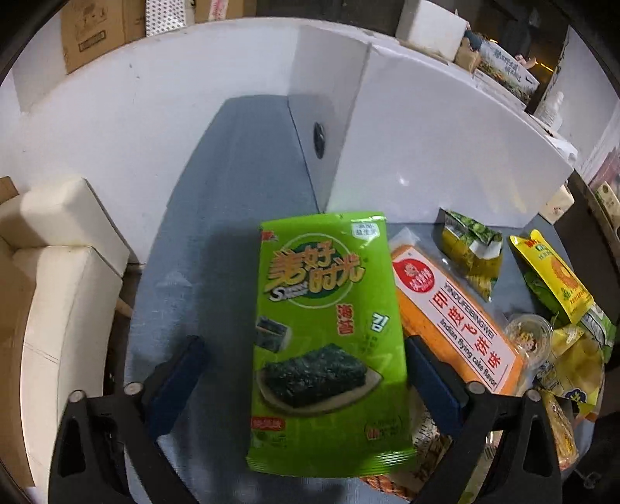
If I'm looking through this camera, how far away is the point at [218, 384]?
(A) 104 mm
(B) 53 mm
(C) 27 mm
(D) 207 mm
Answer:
A
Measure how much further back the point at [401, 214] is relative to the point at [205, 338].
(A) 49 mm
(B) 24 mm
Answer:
A
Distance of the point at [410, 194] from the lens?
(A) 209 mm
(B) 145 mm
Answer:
B
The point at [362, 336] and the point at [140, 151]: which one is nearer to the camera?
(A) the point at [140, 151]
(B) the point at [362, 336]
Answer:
B
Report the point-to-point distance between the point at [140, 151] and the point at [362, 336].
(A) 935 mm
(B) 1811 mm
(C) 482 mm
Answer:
C
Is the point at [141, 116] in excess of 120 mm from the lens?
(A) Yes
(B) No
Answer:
A
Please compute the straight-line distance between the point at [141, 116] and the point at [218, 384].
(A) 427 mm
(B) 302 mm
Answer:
A
